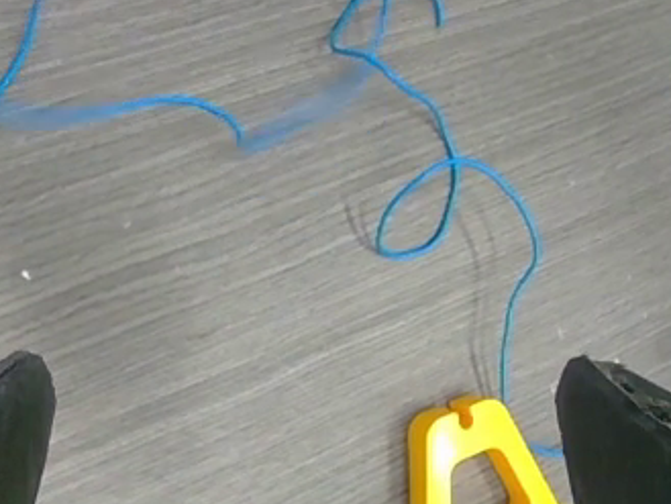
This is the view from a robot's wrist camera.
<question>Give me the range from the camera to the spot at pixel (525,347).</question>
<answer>Maybe 14.1 in.</answer>
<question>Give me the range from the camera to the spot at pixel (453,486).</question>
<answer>Maybe 13.5 in.</answer>
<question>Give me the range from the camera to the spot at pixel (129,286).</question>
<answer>Maybe 11.8 in.</answer>
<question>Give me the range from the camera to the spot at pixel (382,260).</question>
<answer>Maybe 13.2 in.</answer>
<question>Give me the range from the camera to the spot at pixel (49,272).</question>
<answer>Maybe 11.4 in.</answer>
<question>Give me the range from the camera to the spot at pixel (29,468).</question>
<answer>Maybe 5.3 in.</answer>
